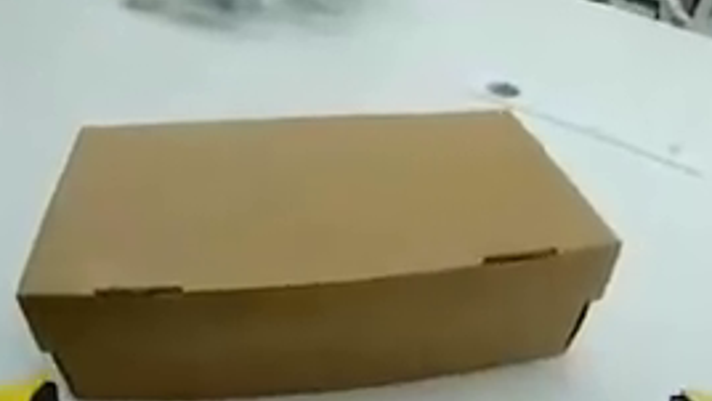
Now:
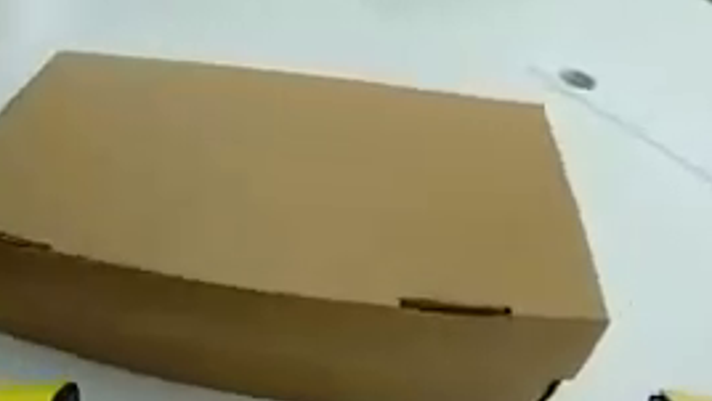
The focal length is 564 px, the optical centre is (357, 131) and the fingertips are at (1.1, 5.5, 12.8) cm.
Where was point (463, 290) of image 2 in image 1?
[510, 245]
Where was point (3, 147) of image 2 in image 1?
[72, 217]
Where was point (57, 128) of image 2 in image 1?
[112, 193]
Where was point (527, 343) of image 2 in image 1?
[561, 278]
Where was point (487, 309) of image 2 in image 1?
[537, 253]
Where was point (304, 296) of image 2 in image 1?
[392, 276]
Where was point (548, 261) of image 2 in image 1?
[561, 214]
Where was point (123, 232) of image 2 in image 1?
[225, 264]
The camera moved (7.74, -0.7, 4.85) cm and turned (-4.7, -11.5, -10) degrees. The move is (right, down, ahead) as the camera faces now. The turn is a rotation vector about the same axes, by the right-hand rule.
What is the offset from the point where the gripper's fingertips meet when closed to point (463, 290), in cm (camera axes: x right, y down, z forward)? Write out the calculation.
Match in image 1: (510, 245)
Lens distortion: small
Without the rotation = (510, 245) rotated by (4.7, 11.5, 10) degrees = (616, 241)
Shift in x = 616 − 463 = 153 px
Pixels from centre = 616 − 357 = 259 px
Depth = (focal length × move right − pixels from centre × move ahead) / shift = (564 × 7.74 − 259 × 4.85) / 153 = (4365.36 − 1256.15) / 153 = 3109.21 / 153 = 20.3 cm
Right of the camera ≈ 4.0 cm
Down from the camera ≈ 6.0 cm
From the fingertips = (right, down, depth) − fingertips = (4.0, 6.0, 20.3) − (1.1, 5.5, 12.8) = (2.9, 0.5, 7.5) cm
If I closed now, would that point be between the fingertips? no
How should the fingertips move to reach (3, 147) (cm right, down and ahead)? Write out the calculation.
Match in image 1: (72, 217)
Lens distortion: too large to triangulate
Estimated depth ≈ 23.5 cm
Right of the camera ≈ -17.2 cm
Down from the camera ≈ 0.8 cm
From the fingertips = (right, down, depth) − fingertips = (-17.2, 0.8, 23.5) − (1.1, 5.5, 12.8) = (-18.3, -4.7, 10.7) cm
If I closed now, would that point be between the fingertips? no
